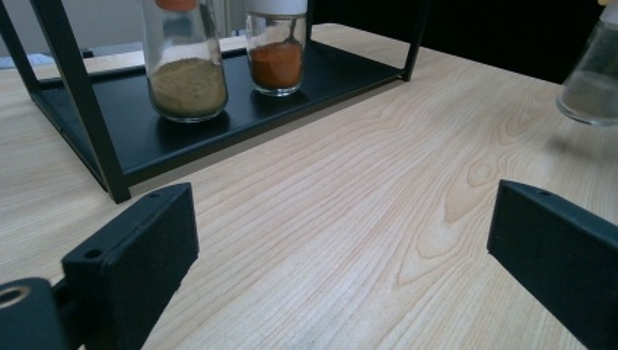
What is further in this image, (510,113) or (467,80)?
(467,80)

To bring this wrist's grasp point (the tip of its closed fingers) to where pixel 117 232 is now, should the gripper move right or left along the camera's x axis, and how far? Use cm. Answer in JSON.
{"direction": "left", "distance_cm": 5.1}

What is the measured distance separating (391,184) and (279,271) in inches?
4.86

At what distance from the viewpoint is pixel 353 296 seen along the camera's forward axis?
0.567 ft

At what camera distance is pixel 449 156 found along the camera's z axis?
11.87 inches

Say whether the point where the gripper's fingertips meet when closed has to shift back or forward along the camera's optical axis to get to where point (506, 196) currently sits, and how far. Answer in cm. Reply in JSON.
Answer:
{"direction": "back", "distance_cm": 2.5}

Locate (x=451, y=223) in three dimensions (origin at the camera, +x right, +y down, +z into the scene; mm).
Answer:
(102, 35, 226)

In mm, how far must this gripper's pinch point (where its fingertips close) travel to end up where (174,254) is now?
56

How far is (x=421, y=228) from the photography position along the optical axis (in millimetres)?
220

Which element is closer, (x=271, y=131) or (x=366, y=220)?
(x=366, y=220)

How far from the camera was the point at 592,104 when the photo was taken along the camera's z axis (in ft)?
0.932

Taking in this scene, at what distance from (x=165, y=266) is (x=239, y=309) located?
0.312ft

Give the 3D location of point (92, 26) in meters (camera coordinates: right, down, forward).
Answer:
(-0.859, -0.589, 1.245)

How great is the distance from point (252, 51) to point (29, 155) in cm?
21.8

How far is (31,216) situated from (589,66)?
45.6cm

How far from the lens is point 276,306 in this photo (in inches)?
6.48

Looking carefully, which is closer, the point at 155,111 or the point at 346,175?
the point at 346,175

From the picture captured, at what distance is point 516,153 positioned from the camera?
31.6 cm

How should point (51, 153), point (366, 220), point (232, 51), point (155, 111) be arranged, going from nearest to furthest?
point (366, 220) → point (51, 153) → point (155, 111) → point (232, 51)

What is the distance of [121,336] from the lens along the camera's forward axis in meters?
0.062

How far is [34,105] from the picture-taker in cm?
31.8

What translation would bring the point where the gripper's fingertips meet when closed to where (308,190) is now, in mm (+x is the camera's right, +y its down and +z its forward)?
(-10, 4, 130)

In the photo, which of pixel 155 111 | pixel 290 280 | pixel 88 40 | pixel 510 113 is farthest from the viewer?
pixel 88 40

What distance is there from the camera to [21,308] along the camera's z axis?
0.166 feet

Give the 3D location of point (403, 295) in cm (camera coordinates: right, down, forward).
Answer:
(5.2, 6.7, 17.6)

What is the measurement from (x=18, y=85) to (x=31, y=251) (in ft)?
0.901

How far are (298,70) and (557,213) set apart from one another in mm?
315
